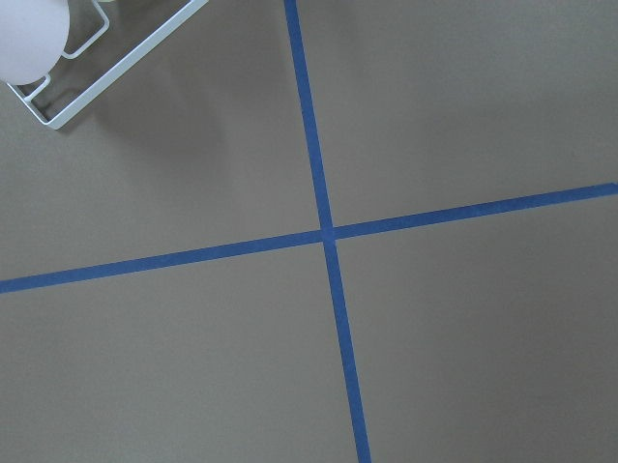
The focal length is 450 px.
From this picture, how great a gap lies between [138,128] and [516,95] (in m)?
0.31

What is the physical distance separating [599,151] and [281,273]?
27.2cm

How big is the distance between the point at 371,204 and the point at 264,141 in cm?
10.0

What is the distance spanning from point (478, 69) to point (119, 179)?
30.3 centimetres

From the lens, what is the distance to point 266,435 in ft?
1.16

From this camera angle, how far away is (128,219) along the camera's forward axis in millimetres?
361

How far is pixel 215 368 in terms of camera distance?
1.166ft

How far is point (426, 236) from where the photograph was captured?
358 mm

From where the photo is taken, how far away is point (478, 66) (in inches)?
14.32

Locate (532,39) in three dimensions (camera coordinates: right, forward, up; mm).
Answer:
(181, 364, 156)

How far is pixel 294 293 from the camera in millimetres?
357

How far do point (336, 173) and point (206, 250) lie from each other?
0.396 ft

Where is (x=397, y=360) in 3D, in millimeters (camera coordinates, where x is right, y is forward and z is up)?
(69, 353, -101)

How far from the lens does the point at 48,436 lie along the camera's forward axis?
1.165 ft

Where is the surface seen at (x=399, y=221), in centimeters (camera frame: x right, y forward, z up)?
(7.2, 35.8, 0.8)

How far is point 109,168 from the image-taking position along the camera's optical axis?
0.36 metres

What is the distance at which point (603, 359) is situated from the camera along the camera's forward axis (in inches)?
13.83

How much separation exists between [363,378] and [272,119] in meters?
0.22
